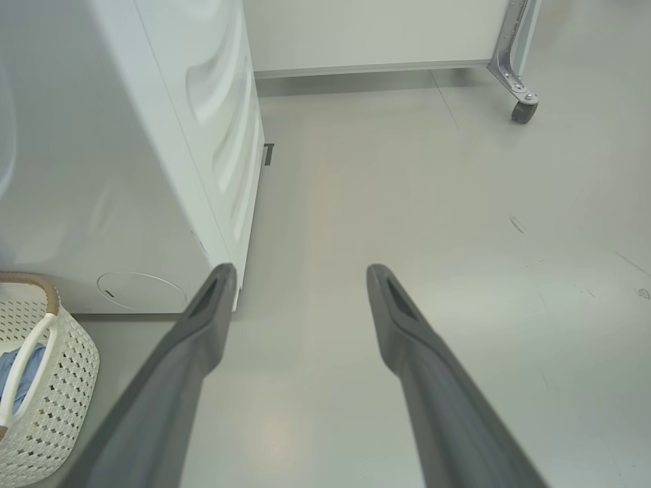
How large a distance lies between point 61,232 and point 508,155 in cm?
82.9

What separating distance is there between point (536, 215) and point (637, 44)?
1.05 m

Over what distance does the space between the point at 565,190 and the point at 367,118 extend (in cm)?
46.8

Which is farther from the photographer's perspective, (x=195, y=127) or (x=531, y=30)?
(x=531, y=30)

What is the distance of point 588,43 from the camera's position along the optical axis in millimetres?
1198

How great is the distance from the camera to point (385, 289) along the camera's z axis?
108 mm

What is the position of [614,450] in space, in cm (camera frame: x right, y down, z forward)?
(33.5, 23.9, 38.5)

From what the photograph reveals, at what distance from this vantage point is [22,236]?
31.9 centimetres

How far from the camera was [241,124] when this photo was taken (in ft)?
1.86

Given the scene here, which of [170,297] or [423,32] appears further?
[423,32]

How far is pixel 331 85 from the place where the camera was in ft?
3.42

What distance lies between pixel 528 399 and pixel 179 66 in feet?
1.80

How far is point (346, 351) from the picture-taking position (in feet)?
1.53

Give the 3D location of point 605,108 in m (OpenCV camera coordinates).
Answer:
(0.695, -0.336, 0.898)

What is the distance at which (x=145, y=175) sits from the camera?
0.28 m

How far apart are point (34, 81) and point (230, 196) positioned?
0.27 m

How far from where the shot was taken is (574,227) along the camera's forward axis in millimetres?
624

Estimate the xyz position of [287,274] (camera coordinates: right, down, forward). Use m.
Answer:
(-0.067, 0.052, 0.558)

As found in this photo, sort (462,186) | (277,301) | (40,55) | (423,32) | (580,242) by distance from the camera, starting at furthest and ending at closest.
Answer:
(423,32) → (462,186) → (580,242) → (277,301) → (40,55)

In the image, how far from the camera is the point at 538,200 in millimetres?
671

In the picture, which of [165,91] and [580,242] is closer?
[165,91]

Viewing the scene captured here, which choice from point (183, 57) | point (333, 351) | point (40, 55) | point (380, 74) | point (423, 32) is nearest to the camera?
point (40, 55)

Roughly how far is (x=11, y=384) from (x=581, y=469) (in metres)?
0.60
